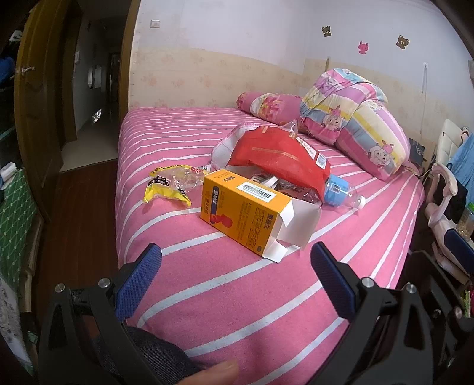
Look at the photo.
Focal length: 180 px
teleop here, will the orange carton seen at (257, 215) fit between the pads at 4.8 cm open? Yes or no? No
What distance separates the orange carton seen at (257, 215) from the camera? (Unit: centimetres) 20.9 cm
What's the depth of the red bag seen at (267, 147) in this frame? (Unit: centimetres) 31.2 cm
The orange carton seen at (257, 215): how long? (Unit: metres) 0.157 m
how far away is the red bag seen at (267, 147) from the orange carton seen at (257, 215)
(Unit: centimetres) 15.1 cm
